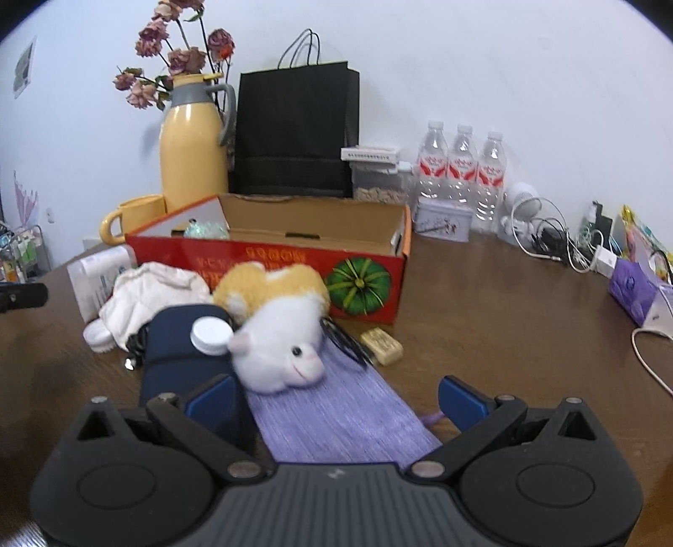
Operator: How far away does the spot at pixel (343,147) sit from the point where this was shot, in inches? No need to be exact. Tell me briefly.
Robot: The camera is 21 inches from the spot at pixel (343,147).
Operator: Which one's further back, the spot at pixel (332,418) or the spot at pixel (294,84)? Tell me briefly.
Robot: The spot at pixel (294,84) is the farther one.
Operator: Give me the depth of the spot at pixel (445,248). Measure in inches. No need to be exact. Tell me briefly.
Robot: Roughly 20 inches from the viewpoint.
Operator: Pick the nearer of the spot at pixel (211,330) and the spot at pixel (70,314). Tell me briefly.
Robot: the spot at pixel (211,330)
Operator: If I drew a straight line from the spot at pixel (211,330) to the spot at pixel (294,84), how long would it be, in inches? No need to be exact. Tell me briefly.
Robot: About 22 inches, straight-line.
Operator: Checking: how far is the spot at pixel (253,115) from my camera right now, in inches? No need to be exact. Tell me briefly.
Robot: I'd say 22 inches.
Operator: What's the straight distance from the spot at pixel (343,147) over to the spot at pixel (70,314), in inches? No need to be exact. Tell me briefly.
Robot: Roughly 21 inches.
